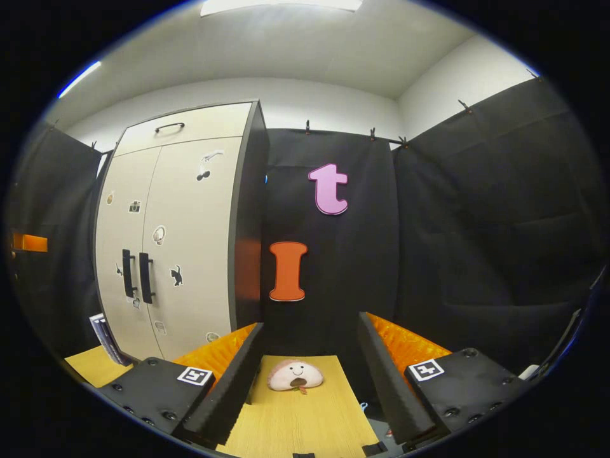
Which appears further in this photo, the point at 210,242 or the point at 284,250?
the point at 284,250

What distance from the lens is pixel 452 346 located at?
1.751ft

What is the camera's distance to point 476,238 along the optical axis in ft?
1.870

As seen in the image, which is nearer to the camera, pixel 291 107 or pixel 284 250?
pixel 284 250

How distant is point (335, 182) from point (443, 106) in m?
1.276

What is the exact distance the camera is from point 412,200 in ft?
2.993

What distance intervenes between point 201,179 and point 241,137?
0.181m

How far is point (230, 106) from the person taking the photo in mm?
539

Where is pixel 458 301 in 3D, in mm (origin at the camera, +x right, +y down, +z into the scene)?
(611, 323, 588)

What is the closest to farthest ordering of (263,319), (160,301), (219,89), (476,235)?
(160,301) → (476,235) → (263,319) → (219,89)

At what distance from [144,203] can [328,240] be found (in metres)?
0.768

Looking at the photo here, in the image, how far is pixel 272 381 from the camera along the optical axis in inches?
21.65

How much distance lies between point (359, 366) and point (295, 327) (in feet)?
1.450

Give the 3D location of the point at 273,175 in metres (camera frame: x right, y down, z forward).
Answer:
(-0.160, -0.312, 0.998)

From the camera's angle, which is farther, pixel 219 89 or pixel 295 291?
pixel 219 89

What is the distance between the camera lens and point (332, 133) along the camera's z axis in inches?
42.56

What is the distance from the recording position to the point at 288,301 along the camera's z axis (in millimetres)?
879

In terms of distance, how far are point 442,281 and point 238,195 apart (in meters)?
0.844

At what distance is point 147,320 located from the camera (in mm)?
393

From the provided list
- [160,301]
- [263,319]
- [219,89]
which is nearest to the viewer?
[160,301]

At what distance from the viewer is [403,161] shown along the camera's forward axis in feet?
3.268

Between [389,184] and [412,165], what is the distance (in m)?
0.183

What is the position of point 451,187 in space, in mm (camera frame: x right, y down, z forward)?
(630, -209, 694)
